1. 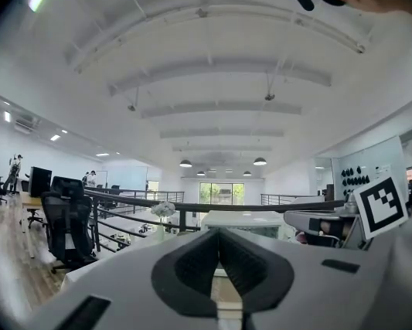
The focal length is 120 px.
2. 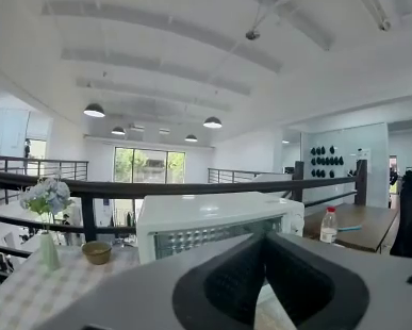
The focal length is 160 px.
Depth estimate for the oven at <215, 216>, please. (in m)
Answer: 0.34 metres
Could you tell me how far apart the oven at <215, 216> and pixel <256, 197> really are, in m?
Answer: 0.23 metres
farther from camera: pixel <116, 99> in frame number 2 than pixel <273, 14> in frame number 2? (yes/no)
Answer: yes
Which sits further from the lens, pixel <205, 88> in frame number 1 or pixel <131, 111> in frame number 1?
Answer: pixel <131, 111> in frame number 1
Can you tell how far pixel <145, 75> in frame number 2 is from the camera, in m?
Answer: 4.21 metres
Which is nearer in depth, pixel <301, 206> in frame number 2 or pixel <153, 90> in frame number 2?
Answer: pixel <301, 206> in frame number 2
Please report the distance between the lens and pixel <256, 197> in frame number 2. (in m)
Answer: 0.52 metres
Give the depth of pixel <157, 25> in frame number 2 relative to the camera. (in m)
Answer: 2.50 metres
